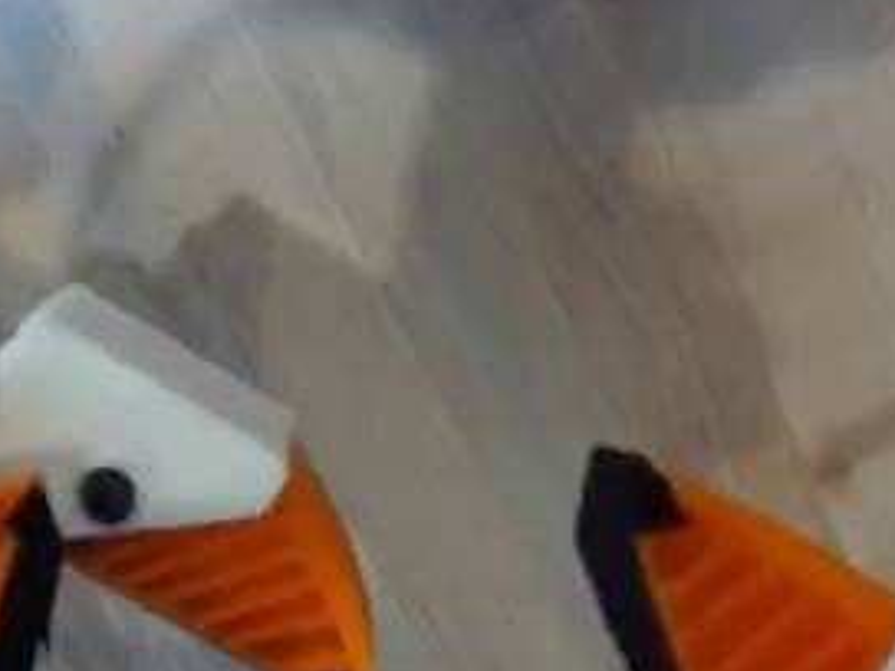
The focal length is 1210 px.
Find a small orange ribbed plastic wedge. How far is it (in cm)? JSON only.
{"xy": [251, 583], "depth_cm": 23.1}
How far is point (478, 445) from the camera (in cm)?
38.8
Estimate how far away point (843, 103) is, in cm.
34.9
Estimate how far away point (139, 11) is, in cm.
35.5
